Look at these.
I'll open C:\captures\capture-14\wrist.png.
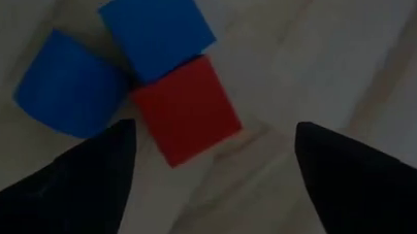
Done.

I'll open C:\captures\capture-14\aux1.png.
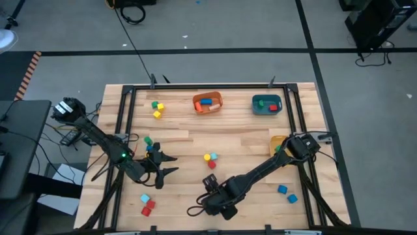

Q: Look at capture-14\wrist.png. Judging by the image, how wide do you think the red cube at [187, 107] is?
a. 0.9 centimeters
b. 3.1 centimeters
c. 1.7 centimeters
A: b
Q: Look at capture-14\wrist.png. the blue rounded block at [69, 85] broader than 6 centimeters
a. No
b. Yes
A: a
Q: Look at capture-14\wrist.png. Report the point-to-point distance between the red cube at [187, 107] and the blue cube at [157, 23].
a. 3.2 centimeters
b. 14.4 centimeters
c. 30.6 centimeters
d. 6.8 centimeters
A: a
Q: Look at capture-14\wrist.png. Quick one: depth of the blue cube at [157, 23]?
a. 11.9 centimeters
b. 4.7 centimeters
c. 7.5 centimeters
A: a
